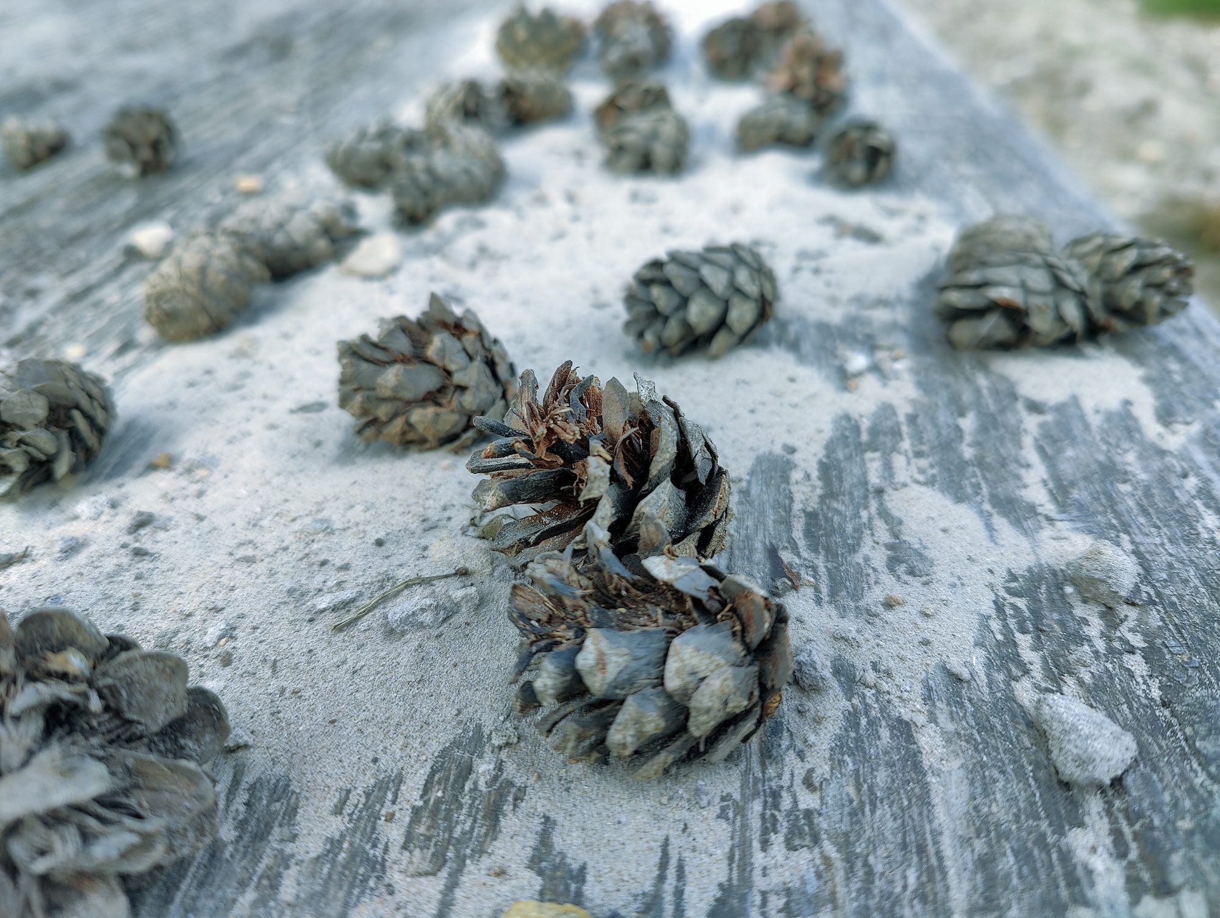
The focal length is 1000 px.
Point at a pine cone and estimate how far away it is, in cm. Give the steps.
Location: (648, 654)
Edges: (513, 622), (784, 683)
Apparent size = sqrt((784 - 513)^2 + (683 - 622)^2) = 278 px
Real size: about 2.9 cm
Depth = focal length * real size / apparent size = 1000 * 2.9 / 278 = 10.4 cm
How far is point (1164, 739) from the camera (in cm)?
11.0
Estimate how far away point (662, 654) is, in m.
0.104
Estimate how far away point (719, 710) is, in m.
0.102
